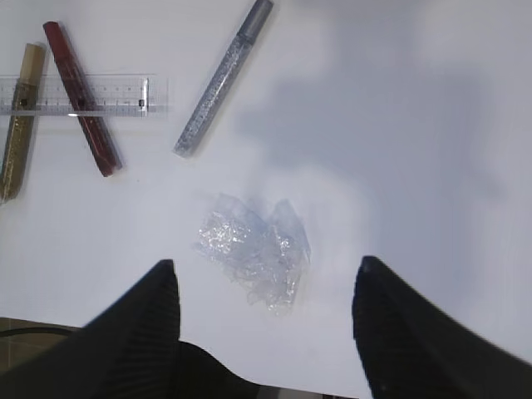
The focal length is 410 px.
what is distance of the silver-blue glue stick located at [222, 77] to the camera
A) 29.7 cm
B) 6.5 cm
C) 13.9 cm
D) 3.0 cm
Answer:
A
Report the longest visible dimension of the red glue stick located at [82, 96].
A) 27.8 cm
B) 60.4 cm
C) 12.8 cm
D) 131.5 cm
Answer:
C
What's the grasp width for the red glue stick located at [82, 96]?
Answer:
1.7 cm.
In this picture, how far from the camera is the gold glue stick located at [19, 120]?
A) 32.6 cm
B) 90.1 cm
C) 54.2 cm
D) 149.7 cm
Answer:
A
